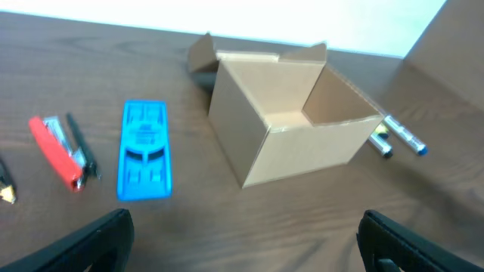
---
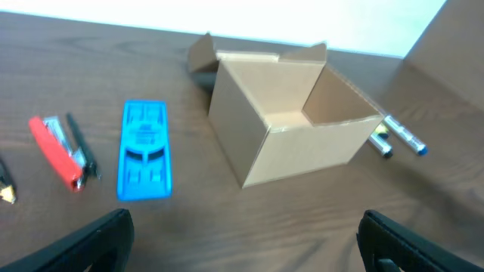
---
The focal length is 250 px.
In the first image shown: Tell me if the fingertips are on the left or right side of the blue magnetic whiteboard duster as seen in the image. right
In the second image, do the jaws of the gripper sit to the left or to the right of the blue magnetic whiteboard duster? right
